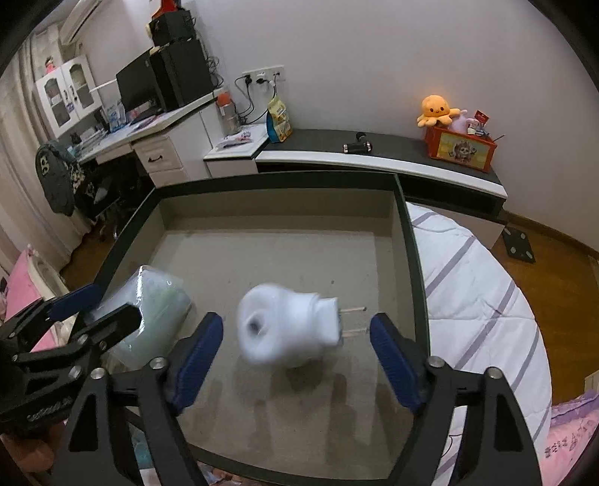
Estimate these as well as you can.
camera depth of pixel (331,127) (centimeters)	113.9
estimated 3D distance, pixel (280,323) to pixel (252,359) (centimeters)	2.6
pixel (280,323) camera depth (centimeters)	10.7
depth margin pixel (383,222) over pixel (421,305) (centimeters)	10.6
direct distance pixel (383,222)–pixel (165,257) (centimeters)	24.1
